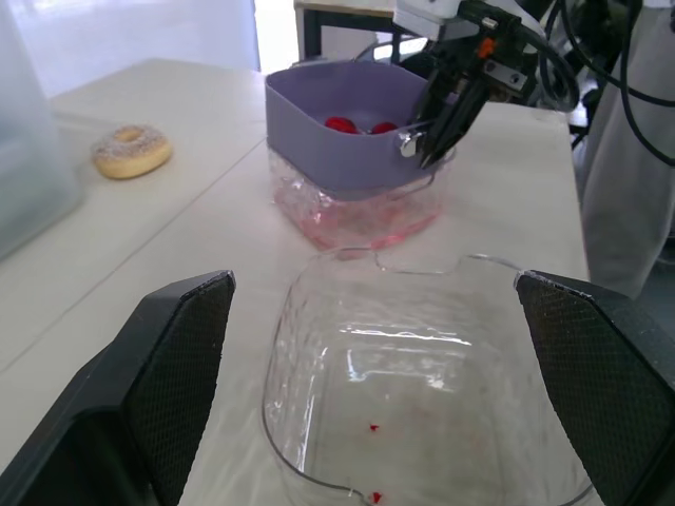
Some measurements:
distance camera to the basin at x=359, y=211 (cm) = 34
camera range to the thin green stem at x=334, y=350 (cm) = not in this picture
